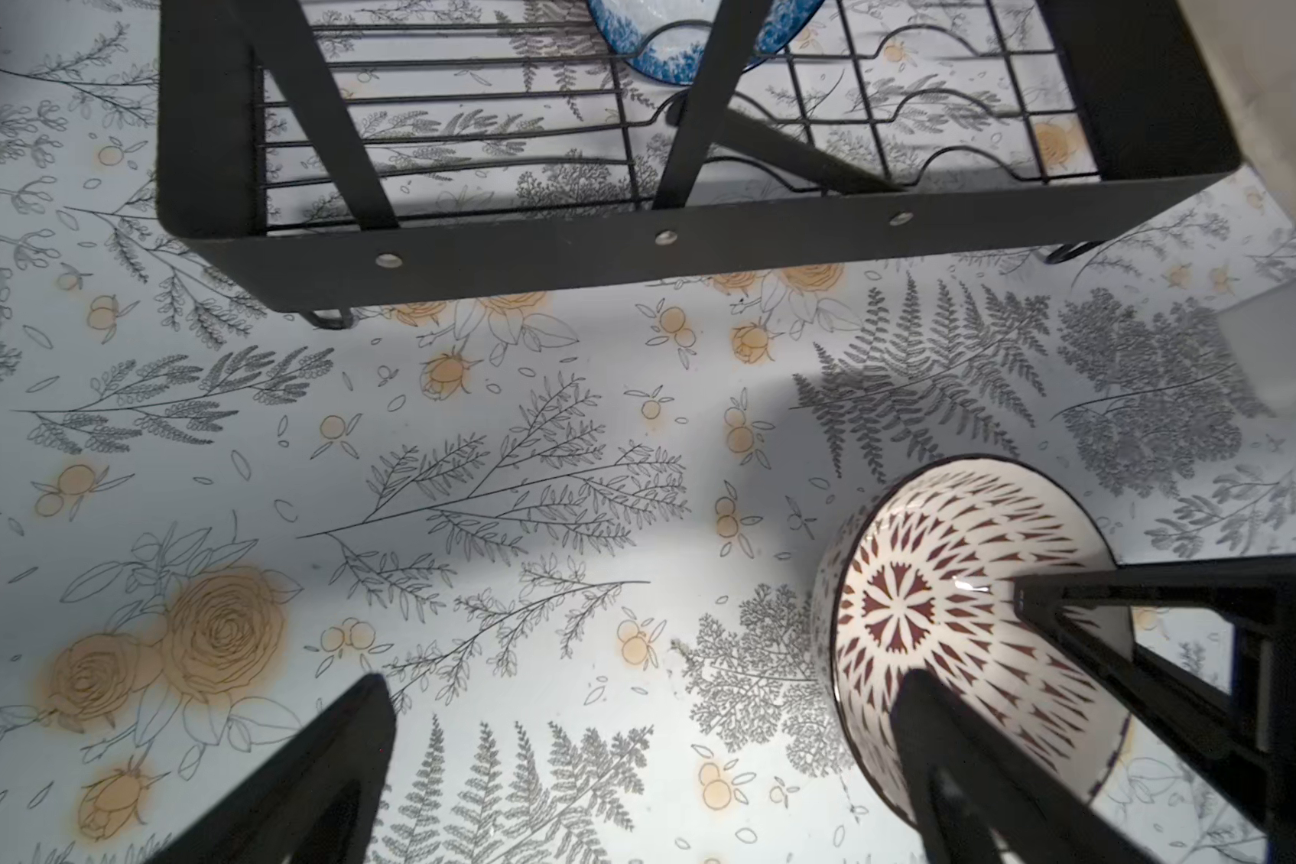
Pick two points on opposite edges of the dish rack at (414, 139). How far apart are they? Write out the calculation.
Physical span ≈ 40.8 cm
Opposite edges: (159, 137), (1232, 137)
Apparent span = 1232 - 159 = 1073 px
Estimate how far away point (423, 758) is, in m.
0.190
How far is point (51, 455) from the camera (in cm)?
19.3
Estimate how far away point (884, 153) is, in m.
0.275
